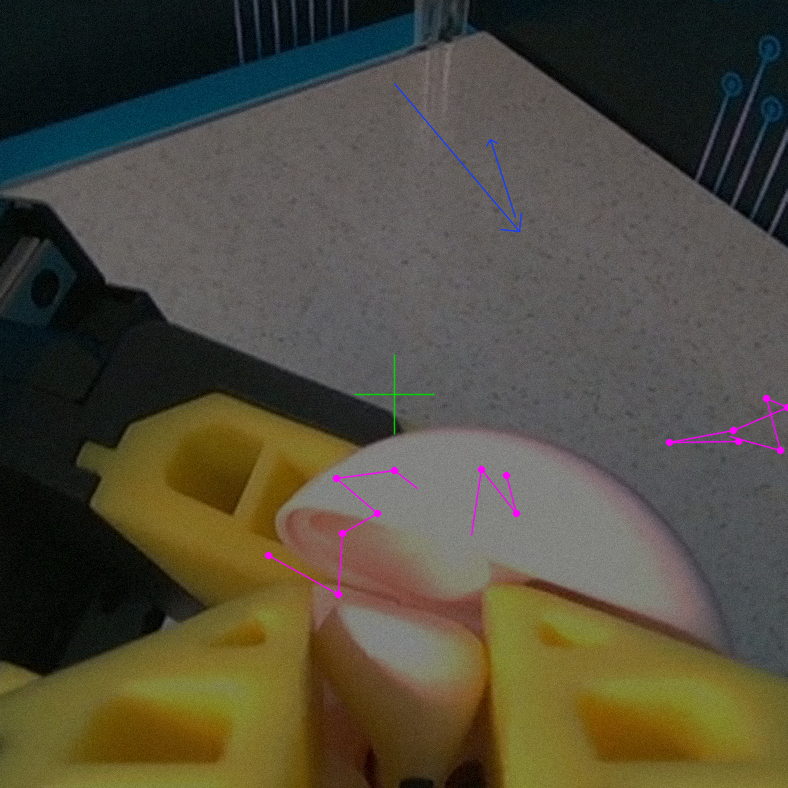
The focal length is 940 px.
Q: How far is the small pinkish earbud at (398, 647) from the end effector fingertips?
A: 0.6 cm
